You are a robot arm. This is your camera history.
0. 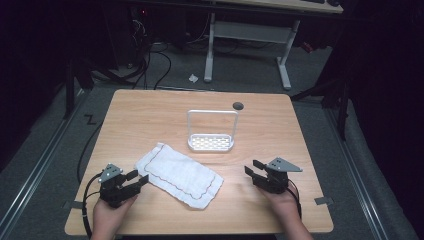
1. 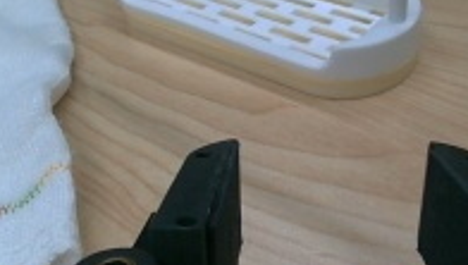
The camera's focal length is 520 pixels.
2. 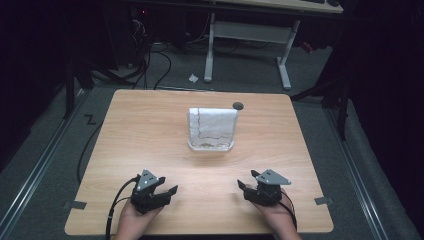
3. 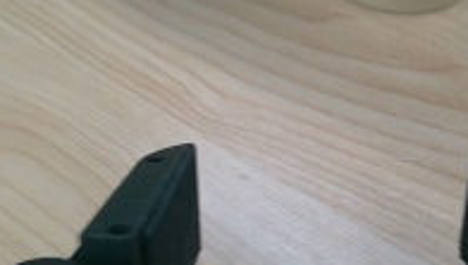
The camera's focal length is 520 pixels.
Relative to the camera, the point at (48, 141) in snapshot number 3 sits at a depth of 6.8in.
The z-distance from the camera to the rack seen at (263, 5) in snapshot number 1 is 10.2in.
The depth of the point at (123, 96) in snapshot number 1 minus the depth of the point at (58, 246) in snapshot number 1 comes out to 2.8in.
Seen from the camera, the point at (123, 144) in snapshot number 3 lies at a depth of 6.7in.
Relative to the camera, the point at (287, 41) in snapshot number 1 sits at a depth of 9.1in.
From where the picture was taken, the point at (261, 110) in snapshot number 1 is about 8.6in away.
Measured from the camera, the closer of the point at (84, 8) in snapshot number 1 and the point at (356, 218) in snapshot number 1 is the point at (356, 218) in snapshot number 1.
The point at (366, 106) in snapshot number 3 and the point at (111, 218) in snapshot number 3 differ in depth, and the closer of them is the point at (111, 218) in snapshot number 3.
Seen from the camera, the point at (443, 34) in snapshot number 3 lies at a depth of 7.9in.
